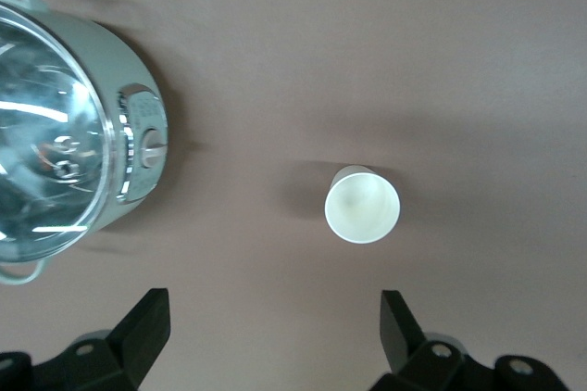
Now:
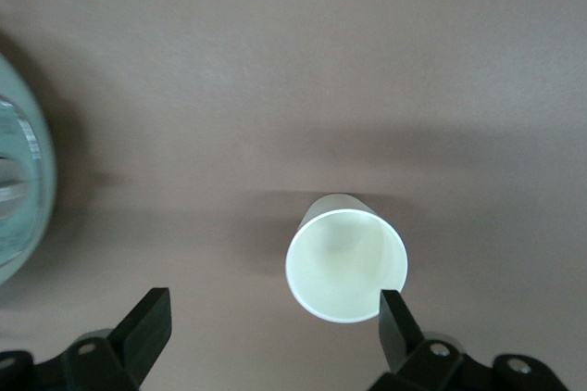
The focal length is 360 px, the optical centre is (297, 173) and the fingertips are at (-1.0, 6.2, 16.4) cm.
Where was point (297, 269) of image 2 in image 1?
[330, 213]
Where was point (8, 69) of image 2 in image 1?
[146, 70]
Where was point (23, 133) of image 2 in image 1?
[161, 114]
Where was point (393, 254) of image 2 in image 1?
[390, 206]
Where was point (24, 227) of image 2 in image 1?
[156, 174]
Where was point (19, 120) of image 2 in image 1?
[159, 106]
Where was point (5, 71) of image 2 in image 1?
[148, 73]
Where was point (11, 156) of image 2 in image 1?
[157, 128]
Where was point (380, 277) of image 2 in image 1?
[380, 220]
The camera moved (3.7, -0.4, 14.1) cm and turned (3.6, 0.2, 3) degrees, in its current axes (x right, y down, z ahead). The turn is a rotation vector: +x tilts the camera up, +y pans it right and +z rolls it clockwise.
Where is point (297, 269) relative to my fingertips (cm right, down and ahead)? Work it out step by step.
Same point in image 1: (330, 213)
Lens distortion: small
Without the rotation = (330, 213) rotated by (-3.6, -0.2, -3) degrees = (332, 234)
Shift in x = 332 - 297 = 35 px
Pixels from centre = 332 - 297 = 35 px
Depth = (focal length · move right - pixels from centre · move ahead) / shift = (360 · 3.7 - 35 · 14.1) / 35 = (1332 - 493.5) / 35 = 838.5 / 35 = 24.0 cm
Right of the camera = (x - centre x) · depth / focal length = (297 - 297) · 24.0 / 360 = 0.0 cm
Down from the camera = (y - centre y) · depth / focal length = (269 - 173) · 24.0 / 360 = 6.4 cm
From the fingertips = (right, down, depth) - fingertips = (0.0, 6.4, 24.0) - (-1.0, 6.2, 16.4) = (1.0, 0.2, 7.6) cm
If I closed now, would that point be between the fingertips? no
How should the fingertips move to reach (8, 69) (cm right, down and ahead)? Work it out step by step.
Same point in image 1: (146, 70)
Lens distortion: small
Without the rotation = (146, 70) rotated by (-3.6, -0.2, -3) degrees = (142, 102)
Shift in x = 142 - 8 = 134 px
Pixels from centre = 142 - 297 = -155 px
Depth = (focal length · move right - pixels from centre · move ahead) / shift = (360 · 3.7 - (-155) · 14.1) / 134 = (1332 - (-2185.5)) / 134 = 3517.5 / 134 = 26.2 cm
Right of the camera ≈ -21.2 cm
Down from the camera ≈ -7.7 cm
From the fingertips = (right, down, depth) - fingertips = (-21.2, -7.7, 26.2) - (-1.0, 6.2, 16.4) = (-20.2, -13.9, 9.8) cm
If I closed now, would that point be between the fingertips? no
